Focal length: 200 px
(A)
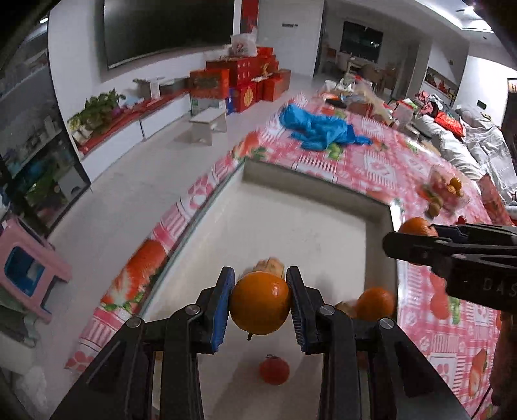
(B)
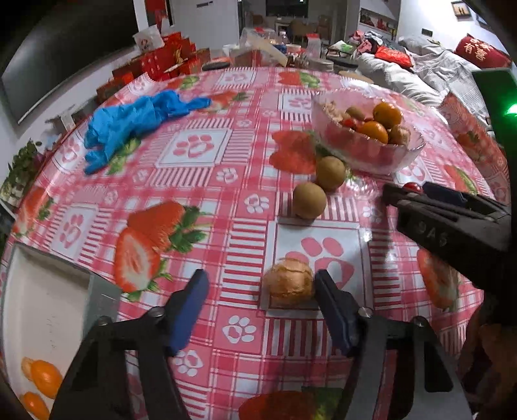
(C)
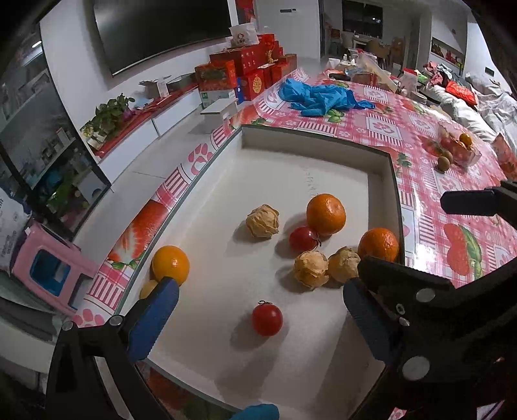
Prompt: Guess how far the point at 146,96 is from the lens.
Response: 132.2 cm

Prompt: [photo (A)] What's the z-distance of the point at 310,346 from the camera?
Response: 6.6 cm

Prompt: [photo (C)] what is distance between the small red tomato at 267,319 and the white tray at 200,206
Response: 14.5 cm

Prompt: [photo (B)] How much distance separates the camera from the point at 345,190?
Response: 16.6 cm

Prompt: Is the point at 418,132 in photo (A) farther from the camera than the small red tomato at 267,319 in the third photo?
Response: yes

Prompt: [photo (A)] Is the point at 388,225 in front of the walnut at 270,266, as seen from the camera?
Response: no

